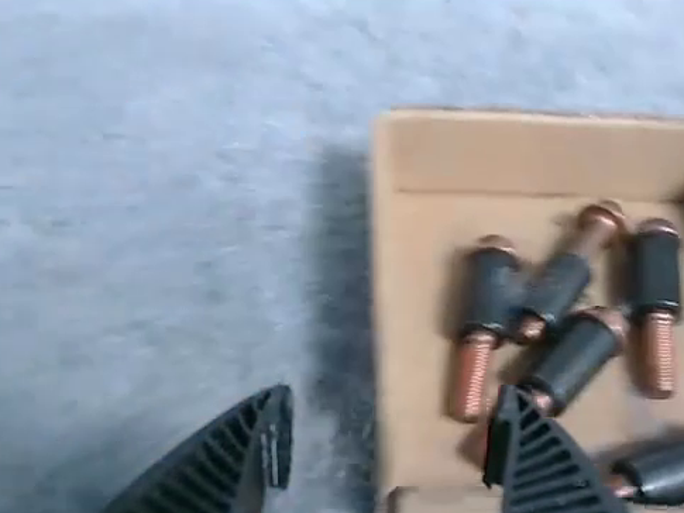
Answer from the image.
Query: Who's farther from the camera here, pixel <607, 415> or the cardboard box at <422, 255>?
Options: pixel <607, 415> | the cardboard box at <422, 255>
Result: the cardboard box at <422, 255>
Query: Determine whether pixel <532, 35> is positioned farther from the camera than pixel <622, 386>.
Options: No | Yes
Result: Yes
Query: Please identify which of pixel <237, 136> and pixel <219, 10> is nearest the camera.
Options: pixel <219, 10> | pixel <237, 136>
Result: pixel <237, 136>
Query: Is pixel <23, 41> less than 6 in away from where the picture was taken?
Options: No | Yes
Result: No
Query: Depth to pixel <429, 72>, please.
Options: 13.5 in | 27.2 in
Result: 13.5 in
